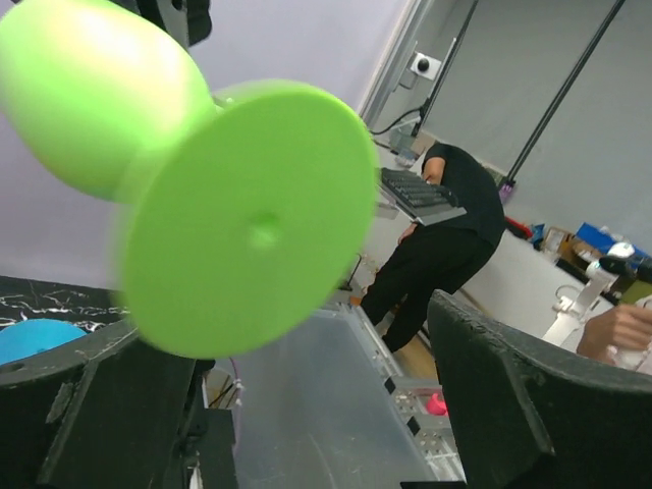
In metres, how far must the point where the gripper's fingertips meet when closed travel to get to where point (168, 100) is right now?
0.093

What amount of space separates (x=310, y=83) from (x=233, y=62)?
0.150 metres

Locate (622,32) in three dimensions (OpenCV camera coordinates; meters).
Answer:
(1.902, -1.344, 2.467)

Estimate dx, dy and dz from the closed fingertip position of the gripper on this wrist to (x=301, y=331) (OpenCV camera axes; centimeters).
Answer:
(-4.0, 18.5, 81.5)

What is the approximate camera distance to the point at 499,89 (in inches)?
118.43

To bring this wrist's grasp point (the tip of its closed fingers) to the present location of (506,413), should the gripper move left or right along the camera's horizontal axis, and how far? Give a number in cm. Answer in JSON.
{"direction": "right", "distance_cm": 4.2}

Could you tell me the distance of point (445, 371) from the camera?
0.411 ft

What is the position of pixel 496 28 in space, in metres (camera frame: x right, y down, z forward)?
(1.409, -1.735, 3.121)

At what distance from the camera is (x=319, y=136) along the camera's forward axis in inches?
3.58

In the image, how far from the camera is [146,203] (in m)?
0.074

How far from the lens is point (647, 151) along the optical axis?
7.347 feet

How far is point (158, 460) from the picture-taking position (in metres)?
0.108

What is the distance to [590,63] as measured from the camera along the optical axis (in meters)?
2.577

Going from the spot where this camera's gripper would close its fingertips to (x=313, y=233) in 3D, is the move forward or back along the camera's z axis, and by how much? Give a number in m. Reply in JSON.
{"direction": "back", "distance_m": 0.044}

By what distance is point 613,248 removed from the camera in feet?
2.445

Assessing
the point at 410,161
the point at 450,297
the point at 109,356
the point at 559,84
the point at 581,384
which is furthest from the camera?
the point at 410,161

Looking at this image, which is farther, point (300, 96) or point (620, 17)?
point (620, 17)

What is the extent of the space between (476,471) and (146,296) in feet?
0.299

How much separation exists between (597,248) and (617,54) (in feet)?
4.367

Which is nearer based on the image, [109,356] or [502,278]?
[109,356]

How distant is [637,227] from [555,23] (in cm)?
156.1

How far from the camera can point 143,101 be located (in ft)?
0.480

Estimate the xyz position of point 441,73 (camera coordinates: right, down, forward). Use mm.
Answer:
(232, -327, 747)

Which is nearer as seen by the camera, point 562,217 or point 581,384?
point 581,384

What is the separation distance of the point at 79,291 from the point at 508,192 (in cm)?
280.1

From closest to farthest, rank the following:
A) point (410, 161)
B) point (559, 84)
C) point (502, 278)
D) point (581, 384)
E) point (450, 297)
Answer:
point (581, 384)
point (450, 297)
point (502, 278)
point (559, 84)
point (410, 161)

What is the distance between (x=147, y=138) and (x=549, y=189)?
9.732 feet
